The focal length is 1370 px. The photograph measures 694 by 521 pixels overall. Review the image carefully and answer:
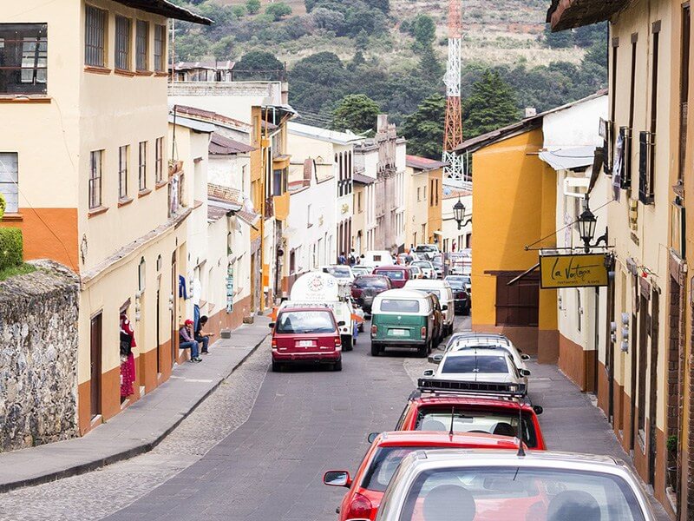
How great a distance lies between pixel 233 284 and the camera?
47.1m

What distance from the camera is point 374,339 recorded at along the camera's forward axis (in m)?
39.7

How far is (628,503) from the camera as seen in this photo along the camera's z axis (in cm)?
712

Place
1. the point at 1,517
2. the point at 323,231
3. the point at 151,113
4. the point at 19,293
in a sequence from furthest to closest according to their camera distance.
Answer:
the point at 323,231 > the point at 151,113 > the point at 19,293 > the point at 1,517

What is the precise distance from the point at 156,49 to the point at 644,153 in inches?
603

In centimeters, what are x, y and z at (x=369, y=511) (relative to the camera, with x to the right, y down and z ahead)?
(17, 193, 1053)

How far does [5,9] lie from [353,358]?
1932cm

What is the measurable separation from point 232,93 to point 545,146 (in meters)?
20.5

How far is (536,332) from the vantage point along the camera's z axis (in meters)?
40.0

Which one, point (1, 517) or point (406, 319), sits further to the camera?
point (406, 319)

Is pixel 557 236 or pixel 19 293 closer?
pixel 19 293

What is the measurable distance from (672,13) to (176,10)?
14779 mm

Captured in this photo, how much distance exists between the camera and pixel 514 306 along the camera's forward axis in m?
40.4

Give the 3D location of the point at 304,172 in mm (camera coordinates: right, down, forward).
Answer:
(-2129, -4455, 69188)

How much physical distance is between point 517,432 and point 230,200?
113 feet

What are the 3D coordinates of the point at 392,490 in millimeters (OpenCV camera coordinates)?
(251, 1265, 7539)

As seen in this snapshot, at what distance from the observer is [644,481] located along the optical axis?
18438 millimetres

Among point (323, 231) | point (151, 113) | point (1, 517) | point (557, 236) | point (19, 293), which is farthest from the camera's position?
point (323, 231)

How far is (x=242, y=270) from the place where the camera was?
49.5 metres

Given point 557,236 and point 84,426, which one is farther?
point 557,236

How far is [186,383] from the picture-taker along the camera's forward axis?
32.1 m

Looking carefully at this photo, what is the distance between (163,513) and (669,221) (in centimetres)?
697

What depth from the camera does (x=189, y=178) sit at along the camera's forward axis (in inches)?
1483
